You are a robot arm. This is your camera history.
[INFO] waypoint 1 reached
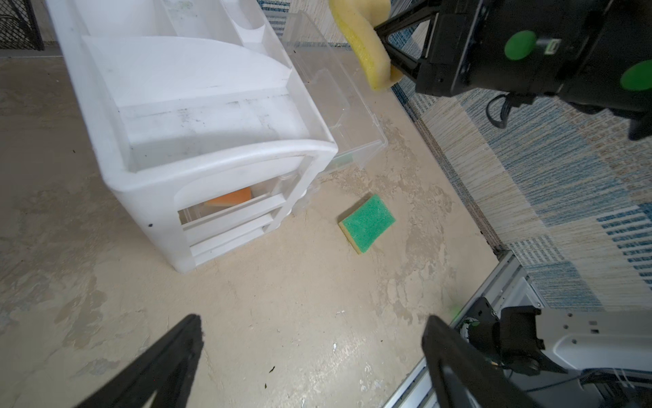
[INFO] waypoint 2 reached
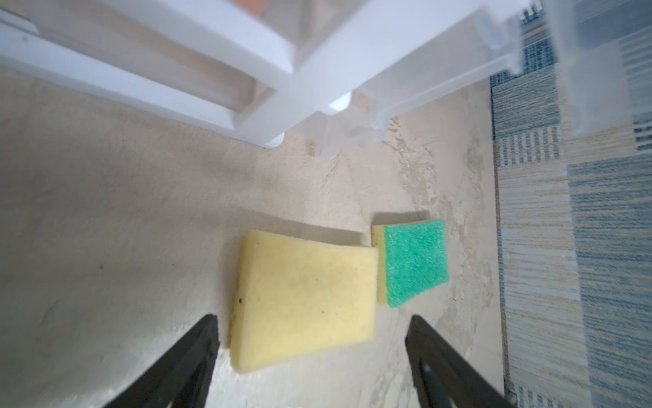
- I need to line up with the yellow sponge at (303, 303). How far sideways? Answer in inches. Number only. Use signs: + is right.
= -0.3
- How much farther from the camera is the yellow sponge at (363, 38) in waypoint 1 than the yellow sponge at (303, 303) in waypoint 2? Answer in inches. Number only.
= 2.4
